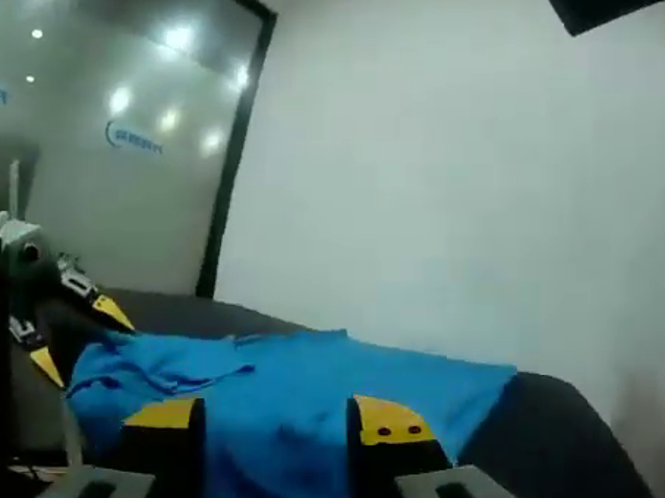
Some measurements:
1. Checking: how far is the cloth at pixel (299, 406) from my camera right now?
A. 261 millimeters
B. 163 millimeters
A.
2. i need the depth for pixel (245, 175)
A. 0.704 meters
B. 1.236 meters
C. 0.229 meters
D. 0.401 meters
B.
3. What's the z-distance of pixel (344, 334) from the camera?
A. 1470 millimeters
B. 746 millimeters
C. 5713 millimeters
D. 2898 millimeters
B.
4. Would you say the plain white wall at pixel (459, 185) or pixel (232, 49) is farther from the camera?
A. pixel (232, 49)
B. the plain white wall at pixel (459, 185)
A.
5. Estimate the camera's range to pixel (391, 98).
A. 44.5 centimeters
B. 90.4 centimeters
B.
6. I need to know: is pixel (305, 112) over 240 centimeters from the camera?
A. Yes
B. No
B.
